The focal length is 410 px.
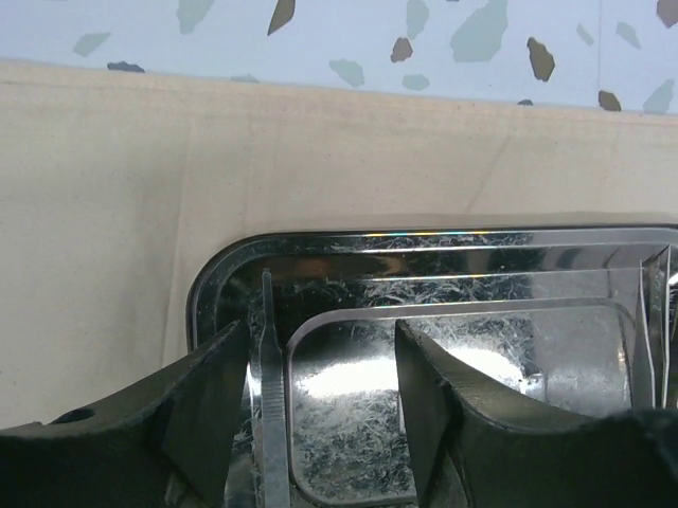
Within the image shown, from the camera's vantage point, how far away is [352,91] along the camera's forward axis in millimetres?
168

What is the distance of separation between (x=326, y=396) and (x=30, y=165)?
0.488ft

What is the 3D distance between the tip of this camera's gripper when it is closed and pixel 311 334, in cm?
3.0

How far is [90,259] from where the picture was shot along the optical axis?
0.528 ft

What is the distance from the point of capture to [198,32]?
0.160 metres

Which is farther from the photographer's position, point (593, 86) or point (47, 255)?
point (593, 86)

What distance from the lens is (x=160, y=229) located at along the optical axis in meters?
0.163

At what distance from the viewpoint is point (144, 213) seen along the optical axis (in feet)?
0.531

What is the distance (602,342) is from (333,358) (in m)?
0.128

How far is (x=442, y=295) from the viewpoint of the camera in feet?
0.596

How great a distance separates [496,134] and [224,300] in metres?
0.134

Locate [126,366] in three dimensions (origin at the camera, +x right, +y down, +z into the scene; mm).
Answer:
(-89, 45, 167)

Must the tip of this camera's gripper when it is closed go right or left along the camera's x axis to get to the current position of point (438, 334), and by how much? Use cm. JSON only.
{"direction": "right", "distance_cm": 4.9}

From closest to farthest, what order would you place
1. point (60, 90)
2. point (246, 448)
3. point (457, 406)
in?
point (457, 406) < point (60, 90) < point (246, 448)

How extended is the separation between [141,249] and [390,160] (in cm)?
10.7

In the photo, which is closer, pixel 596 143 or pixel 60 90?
pixel 60 90

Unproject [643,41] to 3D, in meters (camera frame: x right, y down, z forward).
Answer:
(0.134, -0.097, 0.184)

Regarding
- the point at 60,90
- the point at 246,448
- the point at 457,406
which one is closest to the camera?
the point at 457,406

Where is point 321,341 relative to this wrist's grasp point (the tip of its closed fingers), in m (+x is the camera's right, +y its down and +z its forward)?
(-0.002, 0.011, 0.028)

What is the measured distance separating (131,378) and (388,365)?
0.107 metres

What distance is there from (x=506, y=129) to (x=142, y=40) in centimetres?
15.2

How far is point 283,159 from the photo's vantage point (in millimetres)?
167

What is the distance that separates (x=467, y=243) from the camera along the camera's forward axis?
17.8cm

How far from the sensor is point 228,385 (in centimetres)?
11.6

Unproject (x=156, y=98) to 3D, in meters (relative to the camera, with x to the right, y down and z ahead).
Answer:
(-0.073, -0.061, 0.158)

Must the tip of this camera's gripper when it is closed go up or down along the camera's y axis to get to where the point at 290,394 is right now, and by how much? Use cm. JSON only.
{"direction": "down", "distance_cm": 3.4}

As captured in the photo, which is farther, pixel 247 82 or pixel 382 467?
pixel 382 467
